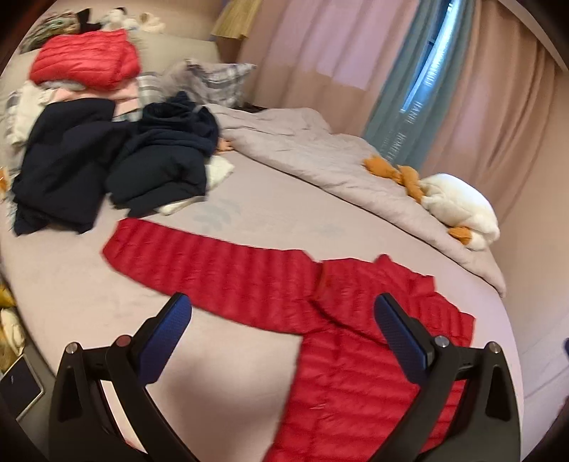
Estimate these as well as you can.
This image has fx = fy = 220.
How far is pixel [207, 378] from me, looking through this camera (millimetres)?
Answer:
225
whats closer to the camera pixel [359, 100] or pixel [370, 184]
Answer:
pixel [370, 184]
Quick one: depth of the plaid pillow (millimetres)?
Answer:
869
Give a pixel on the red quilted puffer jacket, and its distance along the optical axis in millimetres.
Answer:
[356, 373], 261 millimeters
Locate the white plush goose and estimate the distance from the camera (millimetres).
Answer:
[459, 206], 697 millimeters
